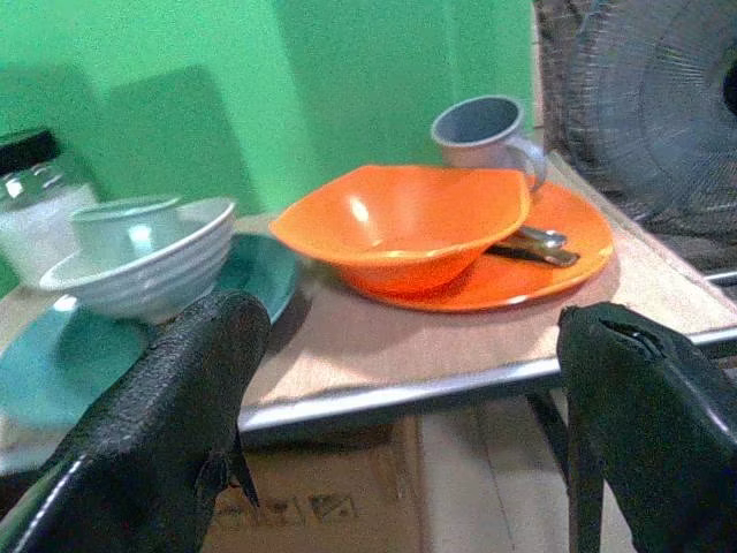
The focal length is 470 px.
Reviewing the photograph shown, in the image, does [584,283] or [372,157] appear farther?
[372,157]

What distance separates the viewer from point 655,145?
2.250 feet

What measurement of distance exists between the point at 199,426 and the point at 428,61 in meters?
0.50

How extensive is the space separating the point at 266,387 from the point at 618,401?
10.45 inches

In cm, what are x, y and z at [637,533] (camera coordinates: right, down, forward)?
(4.1, 4.0, 7.3)

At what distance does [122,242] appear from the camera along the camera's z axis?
1.116ft

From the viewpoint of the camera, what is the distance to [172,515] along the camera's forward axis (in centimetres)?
6.3

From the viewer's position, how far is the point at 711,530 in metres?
0.06

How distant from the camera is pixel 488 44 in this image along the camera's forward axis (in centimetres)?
48.3

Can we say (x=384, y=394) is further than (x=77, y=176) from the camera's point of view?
No

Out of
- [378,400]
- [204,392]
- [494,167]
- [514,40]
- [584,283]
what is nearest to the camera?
[204,392]

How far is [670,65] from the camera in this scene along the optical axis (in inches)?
24.23

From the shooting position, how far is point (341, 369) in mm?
311

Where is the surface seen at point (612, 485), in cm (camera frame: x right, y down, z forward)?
(4.1, 3.6, 8.0)

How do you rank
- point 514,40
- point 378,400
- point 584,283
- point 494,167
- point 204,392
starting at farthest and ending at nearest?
point 514,40
point 494,167
point 584,283
point 378,400
point 204,392

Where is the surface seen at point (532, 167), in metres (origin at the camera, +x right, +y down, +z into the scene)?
(0.135, -0.091, 0.393)

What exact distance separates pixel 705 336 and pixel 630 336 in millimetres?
235

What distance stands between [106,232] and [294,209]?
0.450 ft

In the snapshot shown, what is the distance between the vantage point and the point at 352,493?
21.99 inches

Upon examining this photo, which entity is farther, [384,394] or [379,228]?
[379,228]

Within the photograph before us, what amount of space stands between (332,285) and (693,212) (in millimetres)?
715

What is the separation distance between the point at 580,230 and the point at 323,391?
234 mm

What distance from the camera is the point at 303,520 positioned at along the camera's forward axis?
0.59 meters
